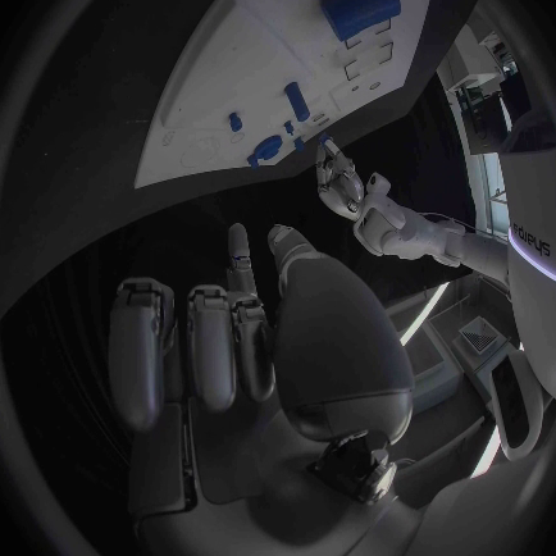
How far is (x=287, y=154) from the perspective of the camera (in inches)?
16.85

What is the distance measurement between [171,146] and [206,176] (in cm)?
15.7

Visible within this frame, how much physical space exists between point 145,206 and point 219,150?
16.5cm

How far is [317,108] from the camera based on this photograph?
0.239 meters

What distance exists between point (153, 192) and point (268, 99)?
223 millimetres

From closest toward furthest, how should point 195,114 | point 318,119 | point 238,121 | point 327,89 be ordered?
1. point 195,114
2. point 238,121
3. point 327,89
4. point 318,119

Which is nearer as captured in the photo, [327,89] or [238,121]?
[238,121]

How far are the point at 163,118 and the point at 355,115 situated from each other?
45.5 cm

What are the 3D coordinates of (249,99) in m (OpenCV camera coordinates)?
(-0.030, -0.153, 0.145)

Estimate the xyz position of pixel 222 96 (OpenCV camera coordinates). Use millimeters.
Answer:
(-52, -137, 123)

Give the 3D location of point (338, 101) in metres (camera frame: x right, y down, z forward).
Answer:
(0.111, -0.254, 0.237)

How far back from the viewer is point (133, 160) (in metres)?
0.143

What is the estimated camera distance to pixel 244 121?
18.0cm

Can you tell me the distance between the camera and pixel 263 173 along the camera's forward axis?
505mm

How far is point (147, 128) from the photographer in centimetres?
12.1

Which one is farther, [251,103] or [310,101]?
[310,101]

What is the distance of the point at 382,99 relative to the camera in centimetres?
28.9

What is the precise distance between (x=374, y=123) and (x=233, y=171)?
0.521m

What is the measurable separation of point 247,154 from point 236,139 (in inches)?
3.13

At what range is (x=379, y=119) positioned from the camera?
440mm

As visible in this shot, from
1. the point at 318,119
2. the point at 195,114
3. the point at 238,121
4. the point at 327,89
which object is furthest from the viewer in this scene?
the point at 318,119

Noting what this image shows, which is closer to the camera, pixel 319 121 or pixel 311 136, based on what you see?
pixel 319 121

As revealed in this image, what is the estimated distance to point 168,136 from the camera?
5.62 inches
